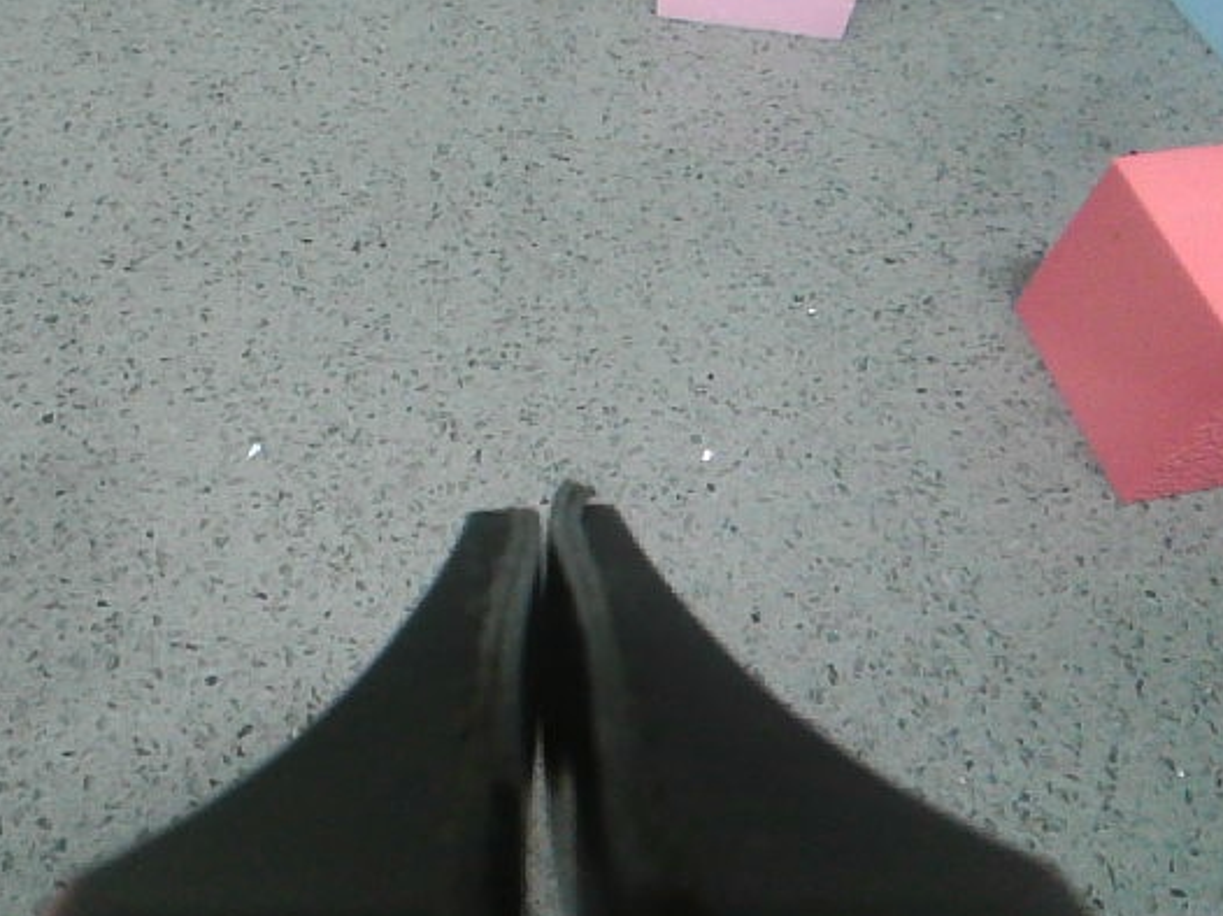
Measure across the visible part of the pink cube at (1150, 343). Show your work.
Real span ~ 8.2 cm
Endpoints: (1150, 154), (1150, 496)
Span in pixels = 496 - 154 = 342 px
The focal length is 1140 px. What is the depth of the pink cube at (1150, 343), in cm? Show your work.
Distance from the camera = focal length * real span / span in pixels = 1140 * 8.2 / 342 = 27.3 cm
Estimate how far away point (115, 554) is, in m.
0.26
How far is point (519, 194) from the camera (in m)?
0.33
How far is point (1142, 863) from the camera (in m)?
0.23
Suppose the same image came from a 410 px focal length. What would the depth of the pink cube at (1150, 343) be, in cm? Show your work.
Distance from the camera = focal length * real span / span in pixels = 410 * 8.2 / 342 = 9.8 cm
